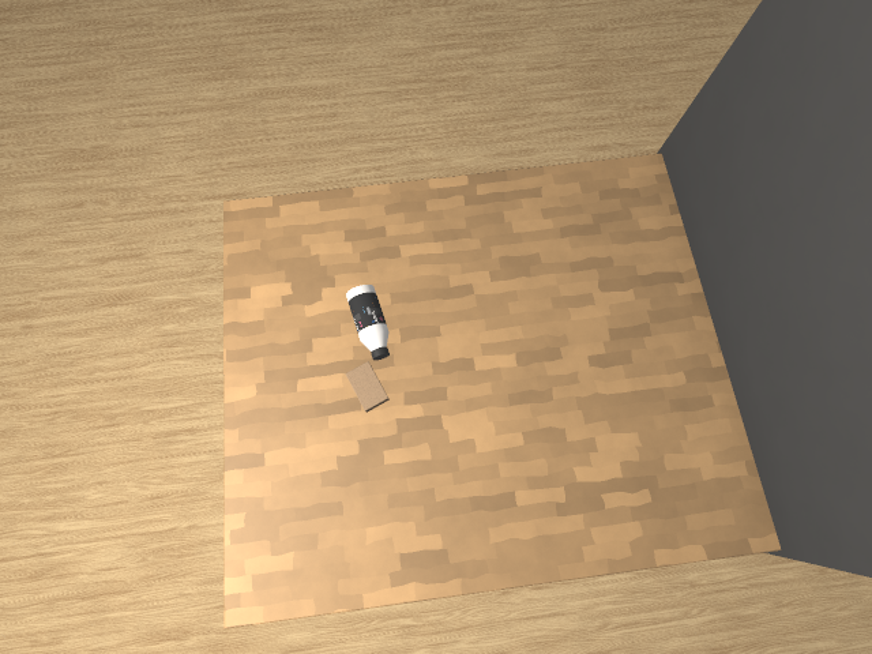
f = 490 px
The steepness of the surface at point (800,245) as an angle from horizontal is 90 deg.
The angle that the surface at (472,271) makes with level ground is 0 deg.
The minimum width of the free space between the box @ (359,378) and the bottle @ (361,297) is 0.8 cm.
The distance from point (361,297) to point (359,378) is 13.8 cm.
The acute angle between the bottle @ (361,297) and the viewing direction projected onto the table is 20 deg.
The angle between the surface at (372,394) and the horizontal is 0 deg.
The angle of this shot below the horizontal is 73 deg.
